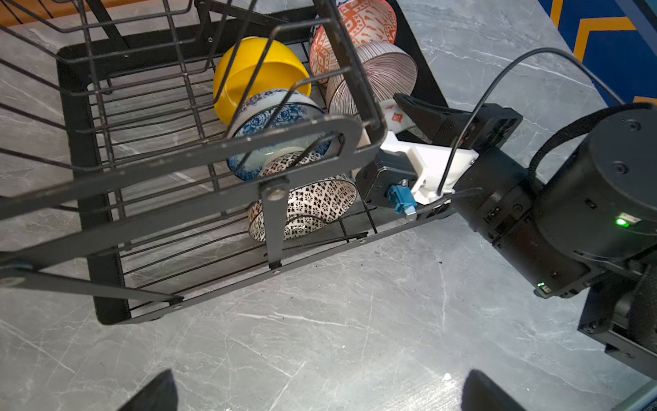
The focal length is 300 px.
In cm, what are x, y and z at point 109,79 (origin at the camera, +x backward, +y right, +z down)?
(-37.7, -27.9, -15.0)

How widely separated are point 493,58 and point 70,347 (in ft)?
2.249

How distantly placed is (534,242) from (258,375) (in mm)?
286

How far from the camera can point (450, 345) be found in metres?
0.357

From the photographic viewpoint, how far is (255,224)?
31.2cm

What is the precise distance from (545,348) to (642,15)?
0.530m

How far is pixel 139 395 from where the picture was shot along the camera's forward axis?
7.5 cm

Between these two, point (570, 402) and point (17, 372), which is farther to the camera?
point (570, 402)

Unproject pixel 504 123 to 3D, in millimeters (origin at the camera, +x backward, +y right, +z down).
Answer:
(-243, 140, -61)

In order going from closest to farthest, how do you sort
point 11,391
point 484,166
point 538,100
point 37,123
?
point 484,166 < point 11,391 < point 37,123 < point 538,100

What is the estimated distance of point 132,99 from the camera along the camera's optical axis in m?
0.378

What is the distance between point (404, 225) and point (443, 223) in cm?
6.1

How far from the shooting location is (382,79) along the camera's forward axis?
393 millimetres

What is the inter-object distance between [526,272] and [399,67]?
0.840 feet

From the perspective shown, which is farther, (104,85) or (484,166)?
(104,85)

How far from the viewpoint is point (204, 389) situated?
0.986 ft

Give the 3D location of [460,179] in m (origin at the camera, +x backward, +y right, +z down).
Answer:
(-0.250, 0.109, -0.019)

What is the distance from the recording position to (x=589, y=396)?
367 mm

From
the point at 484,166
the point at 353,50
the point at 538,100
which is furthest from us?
the point at 538,100

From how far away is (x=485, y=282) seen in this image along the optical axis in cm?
38.8

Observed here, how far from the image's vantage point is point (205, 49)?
1.234 feet

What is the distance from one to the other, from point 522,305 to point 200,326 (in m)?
0.401
